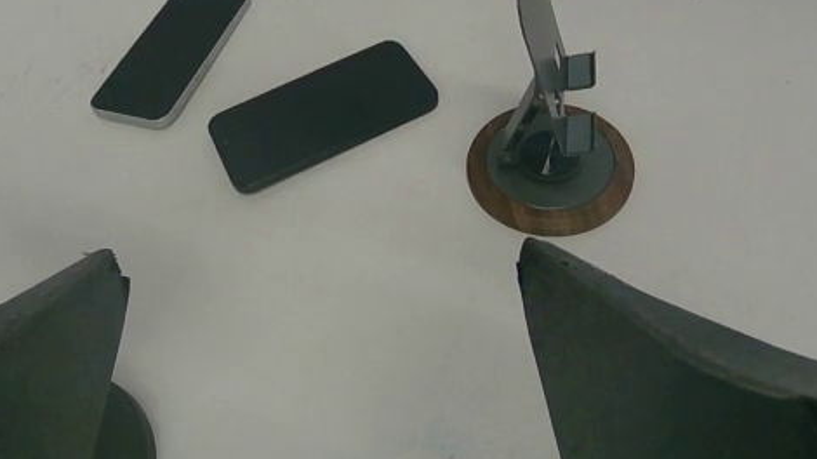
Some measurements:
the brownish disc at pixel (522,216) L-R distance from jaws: 10.8 cm right
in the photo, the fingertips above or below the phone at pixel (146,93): below
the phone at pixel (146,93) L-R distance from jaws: 13.1 cm left
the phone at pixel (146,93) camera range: 49.3 cm
